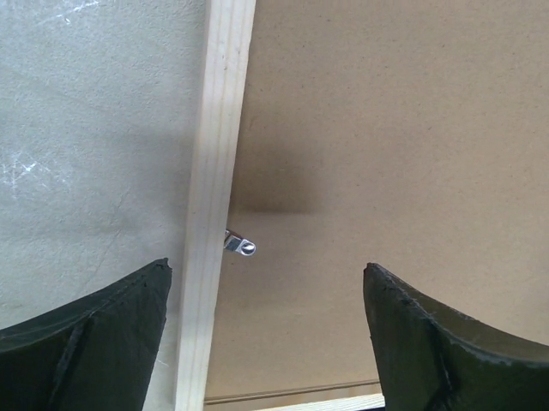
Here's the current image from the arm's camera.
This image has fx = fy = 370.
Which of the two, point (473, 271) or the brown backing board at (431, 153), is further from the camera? point (473, 271)
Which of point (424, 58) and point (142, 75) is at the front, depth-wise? point (142, 75)
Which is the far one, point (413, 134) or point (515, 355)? point (413, 134)
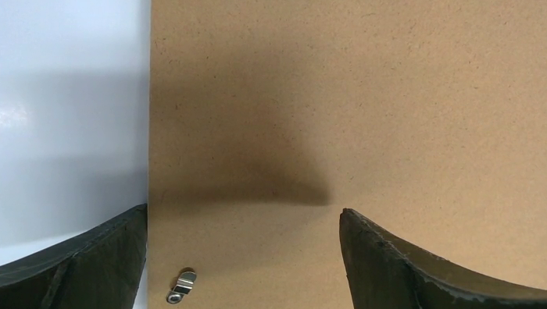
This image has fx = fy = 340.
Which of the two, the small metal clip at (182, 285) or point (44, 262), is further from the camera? the small metal clip at (182, 285)
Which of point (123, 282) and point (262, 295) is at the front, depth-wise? point (123, 282)
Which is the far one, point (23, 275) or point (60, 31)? point (60, 31)
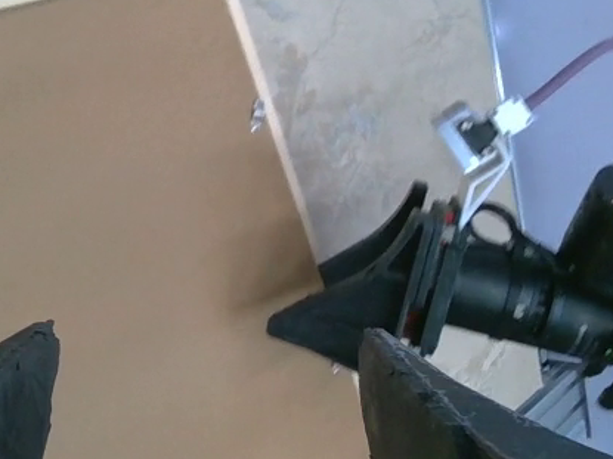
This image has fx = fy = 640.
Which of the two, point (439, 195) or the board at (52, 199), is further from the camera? point (439, 195)
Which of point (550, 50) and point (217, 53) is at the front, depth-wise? point (217, 53)
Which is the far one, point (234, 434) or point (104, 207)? point (234, 434)
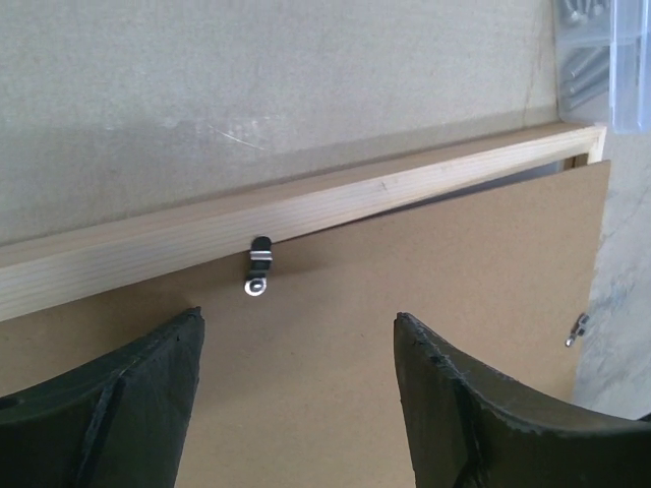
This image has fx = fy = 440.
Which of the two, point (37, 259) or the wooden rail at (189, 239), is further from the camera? the wooden rail at (189, 239)
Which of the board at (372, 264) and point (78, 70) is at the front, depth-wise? point (78, 70)
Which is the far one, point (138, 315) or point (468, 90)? point (468, 90)
